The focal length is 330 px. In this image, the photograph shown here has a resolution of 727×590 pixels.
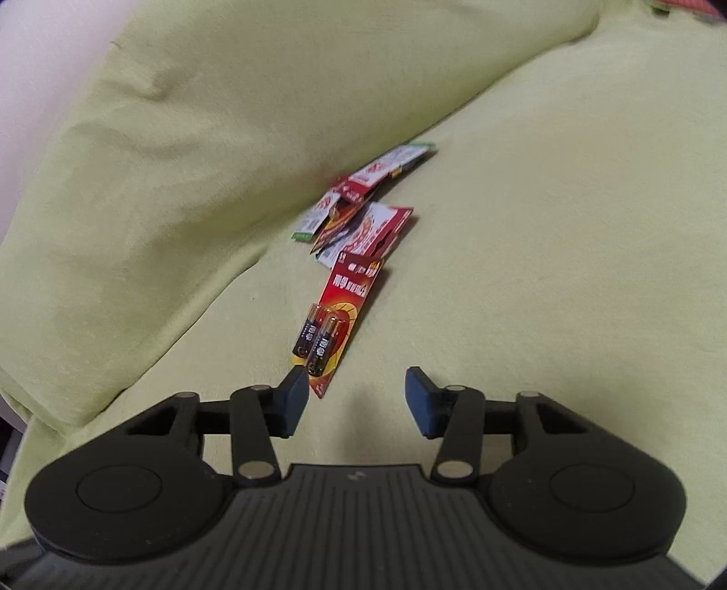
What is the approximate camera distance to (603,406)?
0.120 m

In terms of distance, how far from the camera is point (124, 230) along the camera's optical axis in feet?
1.491

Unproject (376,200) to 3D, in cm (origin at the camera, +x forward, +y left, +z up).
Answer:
(36.6, -2.1, 10.1)

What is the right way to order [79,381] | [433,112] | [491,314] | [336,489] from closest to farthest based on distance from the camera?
1. [336,489]
2. [491,314]
3. [433,112]
4. [79,381]

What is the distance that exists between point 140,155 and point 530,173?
52.5 centimetres

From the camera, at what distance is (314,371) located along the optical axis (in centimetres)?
25.8

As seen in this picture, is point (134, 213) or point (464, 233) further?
point (134, 213)

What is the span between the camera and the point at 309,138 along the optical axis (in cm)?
44.0

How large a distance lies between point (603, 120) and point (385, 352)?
290 millimetres

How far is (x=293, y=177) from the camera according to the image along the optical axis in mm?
478

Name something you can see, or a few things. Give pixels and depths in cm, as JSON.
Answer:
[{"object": "battery card", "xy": [338, 317], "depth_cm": 27.0}]

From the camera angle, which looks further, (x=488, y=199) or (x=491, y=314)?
(x=488, y=199)

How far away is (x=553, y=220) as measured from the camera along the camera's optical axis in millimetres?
202

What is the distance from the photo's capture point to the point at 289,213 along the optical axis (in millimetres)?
527

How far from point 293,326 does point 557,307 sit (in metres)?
0.250

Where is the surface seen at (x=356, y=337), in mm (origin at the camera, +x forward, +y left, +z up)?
(259, 2, -36)

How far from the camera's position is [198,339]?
0.481m

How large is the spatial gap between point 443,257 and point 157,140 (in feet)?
1.480
